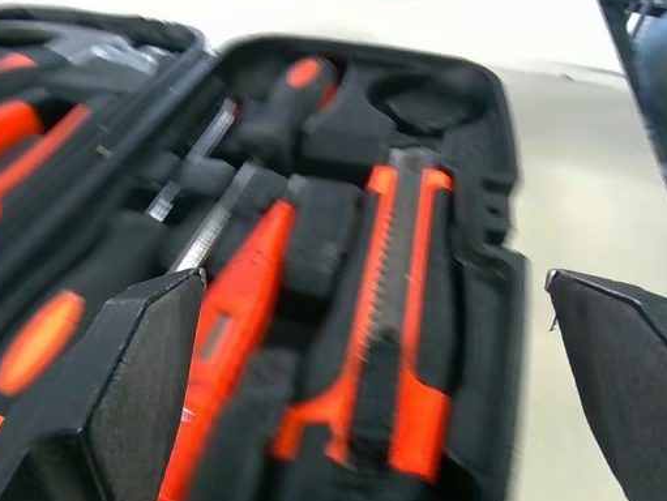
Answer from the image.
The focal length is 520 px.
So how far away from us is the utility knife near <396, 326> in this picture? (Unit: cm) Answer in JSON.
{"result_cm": 14.4}
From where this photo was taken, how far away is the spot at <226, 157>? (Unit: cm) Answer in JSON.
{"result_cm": 21.8}
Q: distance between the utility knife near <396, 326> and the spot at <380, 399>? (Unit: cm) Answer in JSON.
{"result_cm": 2.4}
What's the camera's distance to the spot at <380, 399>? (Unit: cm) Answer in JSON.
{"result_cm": 12.7}
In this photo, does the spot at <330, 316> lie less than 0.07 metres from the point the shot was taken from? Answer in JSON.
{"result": false}
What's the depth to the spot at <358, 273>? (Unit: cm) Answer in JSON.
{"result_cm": 16.2}
